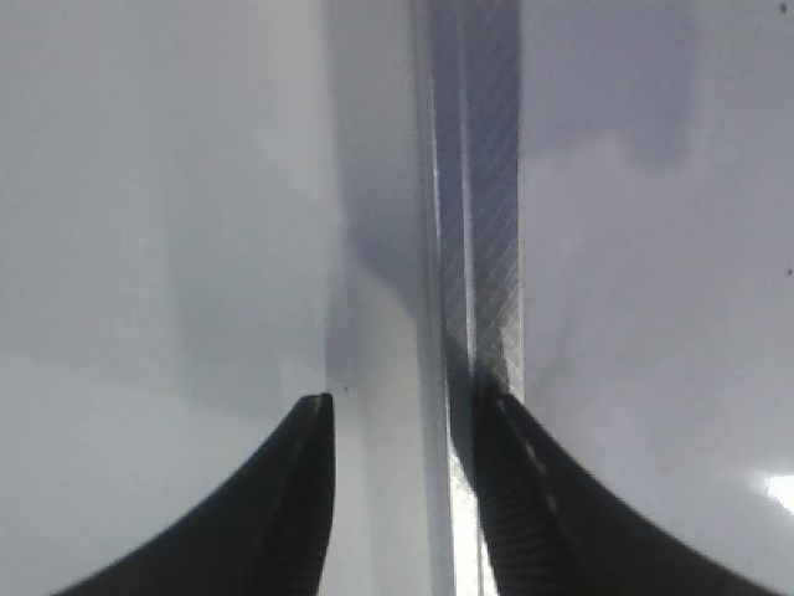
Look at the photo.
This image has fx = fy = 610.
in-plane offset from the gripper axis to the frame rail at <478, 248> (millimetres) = right 13, up 36
